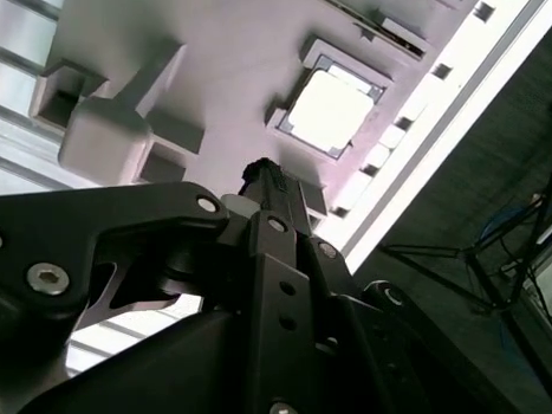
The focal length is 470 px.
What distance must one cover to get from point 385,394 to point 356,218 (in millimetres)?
291

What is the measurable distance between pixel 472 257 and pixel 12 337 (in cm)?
129.5

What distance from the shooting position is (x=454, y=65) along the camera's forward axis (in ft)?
1.012

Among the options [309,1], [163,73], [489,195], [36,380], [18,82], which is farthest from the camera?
[489,195]

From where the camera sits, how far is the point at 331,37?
0.955 feet

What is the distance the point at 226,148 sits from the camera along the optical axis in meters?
0.327

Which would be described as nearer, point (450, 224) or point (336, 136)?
point (336, 136)

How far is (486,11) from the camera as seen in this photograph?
11.59 inches

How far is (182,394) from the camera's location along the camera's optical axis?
0.069 m

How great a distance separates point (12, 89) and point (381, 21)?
24.4 cm

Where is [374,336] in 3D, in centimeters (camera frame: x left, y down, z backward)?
(-1.9, 2.5, -9.3)

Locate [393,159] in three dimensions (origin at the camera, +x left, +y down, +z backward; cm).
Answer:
(-8.3, -3.4, -34.1)

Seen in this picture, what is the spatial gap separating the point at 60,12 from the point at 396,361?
11.26 inches

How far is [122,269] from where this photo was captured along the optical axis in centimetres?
10.1

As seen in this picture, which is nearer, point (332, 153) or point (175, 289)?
point (175, 289)

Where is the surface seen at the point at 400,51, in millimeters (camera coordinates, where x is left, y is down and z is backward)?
(-70, -88, -273)

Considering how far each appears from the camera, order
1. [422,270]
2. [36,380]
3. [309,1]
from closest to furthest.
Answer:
1. [36,380]
2. [309,1]
3. [422,270]

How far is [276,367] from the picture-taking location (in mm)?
74

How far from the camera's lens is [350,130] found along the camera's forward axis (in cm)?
30.6

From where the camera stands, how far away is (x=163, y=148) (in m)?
0.322

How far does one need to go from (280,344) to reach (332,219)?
0.952 feet

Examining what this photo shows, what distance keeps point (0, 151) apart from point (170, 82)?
0.143 metres
